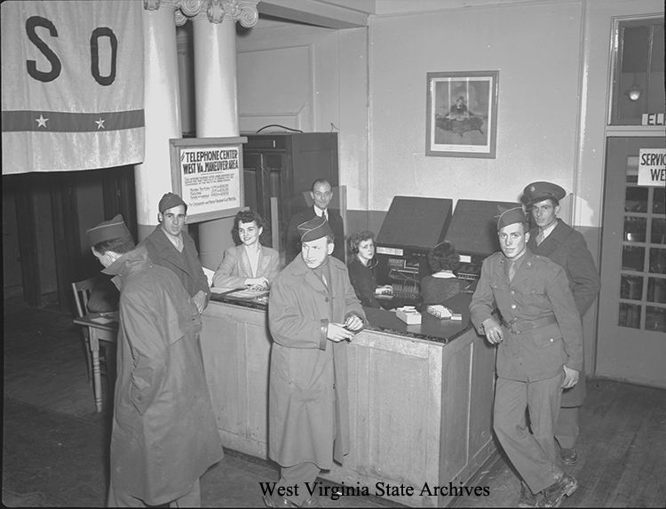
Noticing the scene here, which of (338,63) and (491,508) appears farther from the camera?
(338,63)

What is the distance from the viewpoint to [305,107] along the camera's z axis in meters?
8.59

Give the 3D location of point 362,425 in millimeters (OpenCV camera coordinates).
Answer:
(202, 1166, 4559)

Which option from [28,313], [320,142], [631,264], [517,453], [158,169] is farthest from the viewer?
[28,313]

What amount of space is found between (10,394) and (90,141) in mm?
3166

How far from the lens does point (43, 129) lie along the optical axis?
4.66 meters

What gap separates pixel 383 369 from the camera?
4.43m

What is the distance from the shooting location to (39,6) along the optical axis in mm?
4523

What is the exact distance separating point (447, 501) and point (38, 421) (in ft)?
12.5

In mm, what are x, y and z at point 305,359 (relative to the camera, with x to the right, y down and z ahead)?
(-170, 638, 4078)

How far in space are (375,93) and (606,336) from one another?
3.77 meters

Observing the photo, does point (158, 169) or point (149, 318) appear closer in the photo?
point (149, 318)

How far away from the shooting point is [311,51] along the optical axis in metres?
8.41

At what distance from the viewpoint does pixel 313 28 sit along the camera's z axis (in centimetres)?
829

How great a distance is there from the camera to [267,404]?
4.95 m

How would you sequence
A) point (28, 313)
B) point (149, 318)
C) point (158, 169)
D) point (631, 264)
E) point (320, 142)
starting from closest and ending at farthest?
point (149, 318)
point (158, 169)
point (631, 264)
point (320, 142)
point (28, 313)

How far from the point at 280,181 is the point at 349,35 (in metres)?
2.06

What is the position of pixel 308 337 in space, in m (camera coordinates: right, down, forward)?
(-0.15, 0.49, 4.01)

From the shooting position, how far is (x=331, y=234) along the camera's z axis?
4.10m

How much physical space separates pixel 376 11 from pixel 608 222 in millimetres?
3550

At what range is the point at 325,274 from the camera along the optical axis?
4.25m

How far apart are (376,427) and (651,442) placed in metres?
2.58

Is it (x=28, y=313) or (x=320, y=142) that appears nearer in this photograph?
(x=320, y=142)
